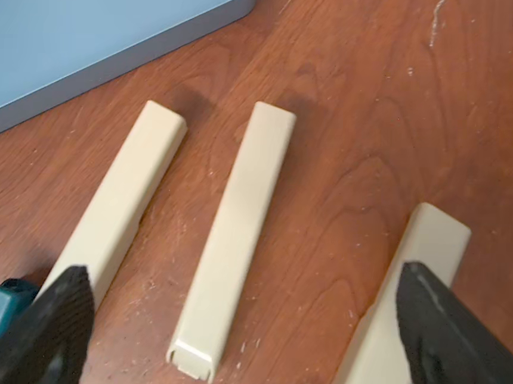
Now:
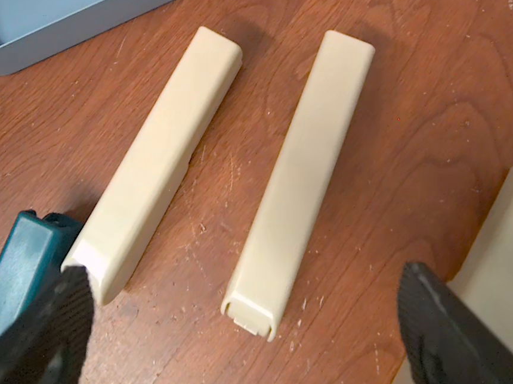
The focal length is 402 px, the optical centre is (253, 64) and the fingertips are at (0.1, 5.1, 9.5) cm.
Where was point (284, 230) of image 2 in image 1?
[222, 279]
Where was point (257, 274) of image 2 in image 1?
[199, 321]
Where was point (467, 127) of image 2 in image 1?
[377, 178]
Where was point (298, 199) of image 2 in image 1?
[234, 250]
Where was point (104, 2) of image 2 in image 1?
[69, 77]
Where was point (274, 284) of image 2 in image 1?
[213, 330]
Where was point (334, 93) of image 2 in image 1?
[263, 156]
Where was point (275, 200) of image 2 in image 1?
[214, 253]
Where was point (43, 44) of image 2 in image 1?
[6, 118]
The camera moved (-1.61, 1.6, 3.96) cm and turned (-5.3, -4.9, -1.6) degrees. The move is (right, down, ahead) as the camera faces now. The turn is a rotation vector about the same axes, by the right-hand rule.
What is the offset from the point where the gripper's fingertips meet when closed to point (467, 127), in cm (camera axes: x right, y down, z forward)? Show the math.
Match in image 1: (377, 178)
Lens distortion: small
Corrected for the turn = (377, 178) rotated by (5.3, 4.9, 1.6) degrees = (410, 145)
Parallax in x = 410 - 467 = -57 px
Pixels from centre = 410 - 253 = 157 px
Depth = (focal length · move right - pixels from centre · move ahead) / parallax = (402 · (-1.61) - 157 · 3.96) / (-57) = (-647.22 - 621.72) / (-57) = -1268.94 / (-57) = 22.3 cm
Right of the camera ≈ 11.9 cm
Down from the camera ≈ 3.3 cm
From the fingertips = (right, down, depth) - fingertips = (11.9, 3.3, 22.3) - (0.1, 5.1, 9.5) = (11.8, -1.8, 12.8) cm
Is that point where the fingertips would close? no
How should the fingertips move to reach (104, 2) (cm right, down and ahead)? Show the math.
Match in image 1: (69, 77)
Lens distortion: small, but non-square pixels can throw off triangulation
Estimated depth ≈ 23.7 cm
Right of the camera ≈ -8.8 cm
Down from the camera ≈ -3.4 cm
From the fingertips = (right, down, depth) - fingertips = (-8.8, -3.4, 23.7) - (0.1, 5.1, 9.5) = (-8.9, -8.5, 14.2) cm
Is that point where the fingertips would close? no
